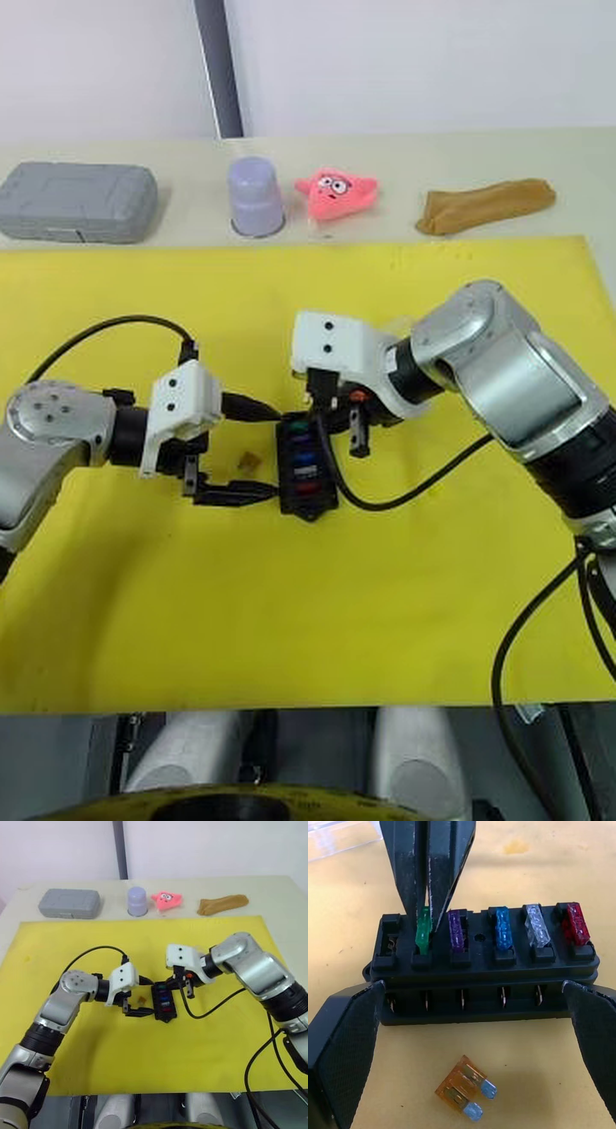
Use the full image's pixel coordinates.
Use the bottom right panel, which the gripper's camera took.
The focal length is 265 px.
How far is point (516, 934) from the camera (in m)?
0.115
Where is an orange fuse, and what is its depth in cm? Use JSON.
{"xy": [465, 1089], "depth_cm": 10.2}
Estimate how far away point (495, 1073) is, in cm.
10.7
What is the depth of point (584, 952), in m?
0.102
